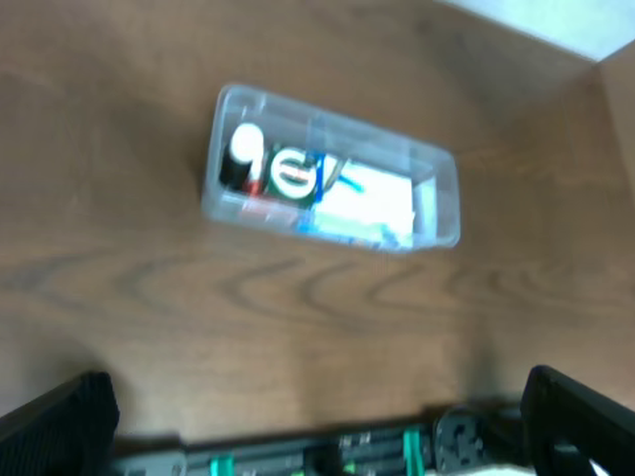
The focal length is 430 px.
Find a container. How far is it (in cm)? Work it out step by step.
Location: (351, 185)
Edge pixels: (324, 239), (348, 118)
Apparent span = sqrt((348 - 324)**2 + (239 - 118)**2) = 123 px
Actual span ~ 15.1 cm
Depth = focal length * actual span / apparent span = 430 * 15.1 / 123 = 52.8 cm
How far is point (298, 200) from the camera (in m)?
0.492
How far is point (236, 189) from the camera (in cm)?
48.2
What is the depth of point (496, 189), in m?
0.735
